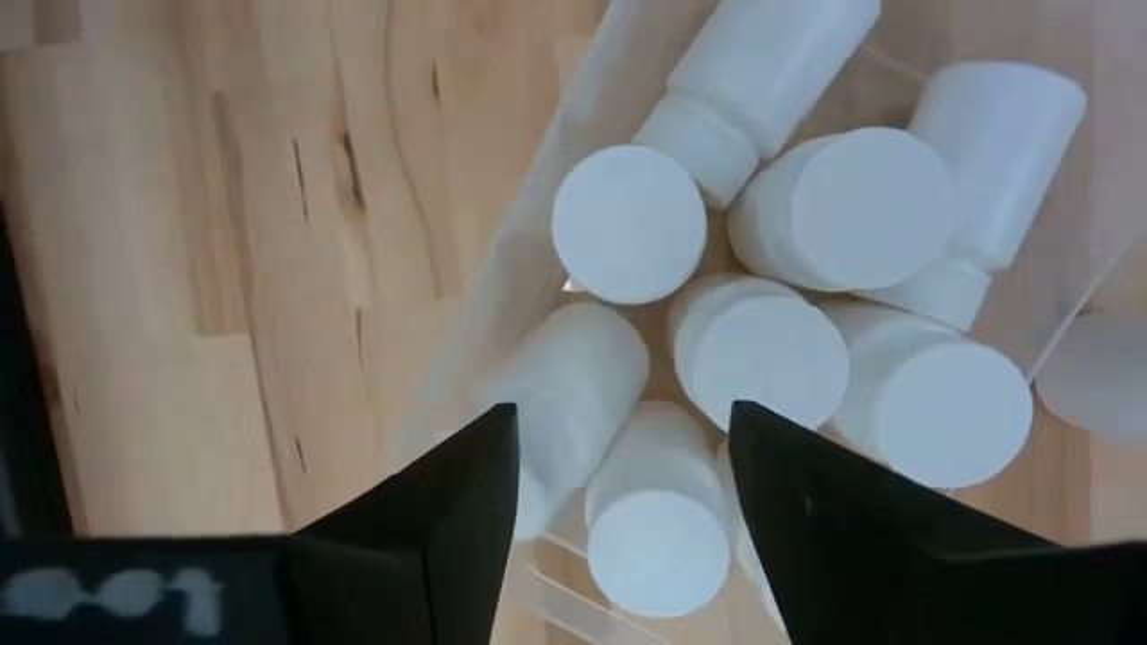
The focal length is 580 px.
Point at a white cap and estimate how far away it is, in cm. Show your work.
Position in the image: (631, 226)
Edges: (629, 146), (629, 303)
Apparent size = 303 - 146 = 157 px
Real size ≈ 3.6 cm
Depth = focal length · real size / apparent size = 580 · 3.6 / 157 = 13.3 cm
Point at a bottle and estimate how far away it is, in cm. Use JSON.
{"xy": [775, 45], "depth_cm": 15.6}
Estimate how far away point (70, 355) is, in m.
0.235
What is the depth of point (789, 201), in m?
0.132
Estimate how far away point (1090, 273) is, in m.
0.195
